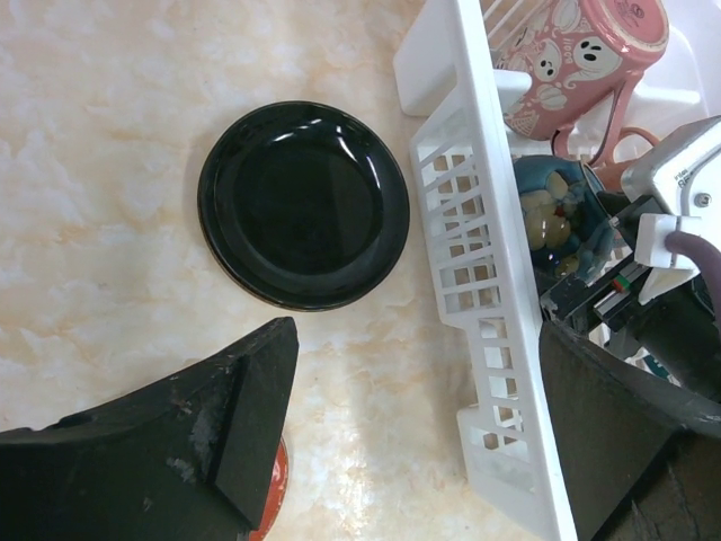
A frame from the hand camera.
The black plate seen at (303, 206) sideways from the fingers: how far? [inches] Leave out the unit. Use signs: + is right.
-3.2
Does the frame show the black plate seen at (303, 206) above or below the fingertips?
Above.
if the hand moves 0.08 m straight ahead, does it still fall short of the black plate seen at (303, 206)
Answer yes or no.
Yes.
